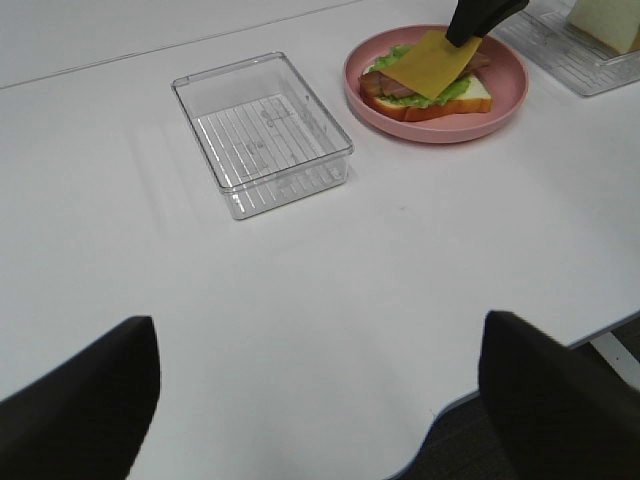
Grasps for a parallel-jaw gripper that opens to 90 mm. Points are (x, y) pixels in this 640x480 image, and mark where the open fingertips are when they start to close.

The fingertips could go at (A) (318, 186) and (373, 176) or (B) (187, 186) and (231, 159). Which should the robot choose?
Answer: B

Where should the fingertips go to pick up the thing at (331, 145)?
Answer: [[291, 124], [339, 113]]

